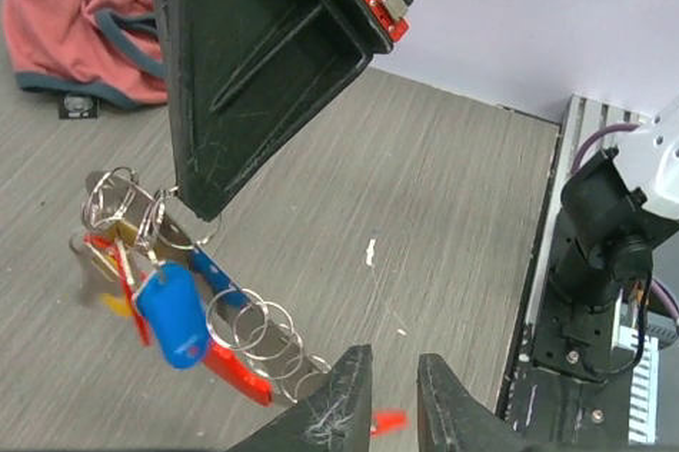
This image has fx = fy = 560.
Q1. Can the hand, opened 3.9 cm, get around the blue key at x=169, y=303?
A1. yes

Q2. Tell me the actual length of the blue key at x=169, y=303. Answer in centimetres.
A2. I'd say 3.9 cm.

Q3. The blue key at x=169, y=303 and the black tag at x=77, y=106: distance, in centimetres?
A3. Around 50.6 cm, point to point.

